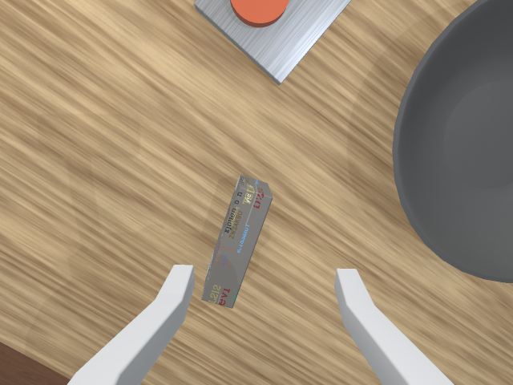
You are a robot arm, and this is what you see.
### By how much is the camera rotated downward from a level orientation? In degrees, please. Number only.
77

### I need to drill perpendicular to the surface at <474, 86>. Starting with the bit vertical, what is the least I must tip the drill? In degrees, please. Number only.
4

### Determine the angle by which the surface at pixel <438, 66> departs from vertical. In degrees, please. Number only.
47

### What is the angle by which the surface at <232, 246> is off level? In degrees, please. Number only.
0

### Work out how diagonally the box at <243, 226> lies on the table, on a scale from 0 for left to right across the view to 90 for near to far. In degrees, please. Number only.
71

